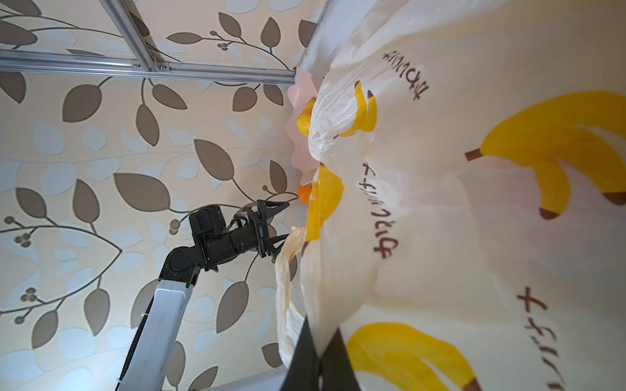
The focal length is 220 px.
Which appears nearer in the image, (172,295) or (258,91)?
(172,295)

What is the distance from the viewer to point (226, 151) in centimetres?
77.5

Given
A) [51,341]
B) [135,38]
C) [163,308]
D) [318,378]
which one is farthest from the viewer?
[51,341]

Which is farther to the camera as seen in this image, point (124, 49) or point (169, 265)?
point (124, 49)

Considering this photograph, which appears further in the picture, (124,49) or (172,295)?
(124,49)

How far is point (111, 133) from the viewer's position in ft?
2.19

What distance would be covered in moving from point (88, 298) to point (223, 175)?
470 mm

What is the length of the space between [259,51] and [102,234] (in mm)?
676

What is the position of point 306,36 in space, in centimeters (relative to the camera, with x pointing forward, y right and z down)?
(65.1, -1.8, -43.5)

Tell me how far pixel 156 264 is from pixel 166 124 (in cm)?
40.5

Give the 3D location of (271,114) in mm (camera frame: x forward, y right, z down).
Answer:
(842, -154, -283)

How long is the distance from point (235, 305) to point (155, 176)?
46.3cm

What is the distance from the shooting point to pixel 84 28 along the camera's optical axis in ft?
1.74

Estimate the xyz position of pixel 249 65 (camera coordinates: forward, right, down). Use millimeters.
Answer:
(759, -215, -412)

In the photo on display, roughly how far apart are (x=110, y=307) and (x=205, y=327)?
0.852 feet

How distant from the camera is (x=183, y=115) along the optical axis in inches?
28.97

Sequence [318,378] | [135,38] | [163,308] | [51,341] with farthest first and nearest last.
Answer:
[51,341] → [135,38] → [163,308] → [318,378]

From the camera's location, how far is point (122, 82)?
2.248ft

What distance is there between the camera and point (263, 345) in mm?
779

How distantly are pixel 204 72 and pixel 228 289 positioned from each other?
67.0 centimetres

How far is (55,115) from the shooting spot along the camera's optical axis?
24.72 inches

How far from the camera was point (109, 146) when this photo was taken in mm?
664

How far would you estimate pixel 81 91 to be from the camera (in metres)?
0.65
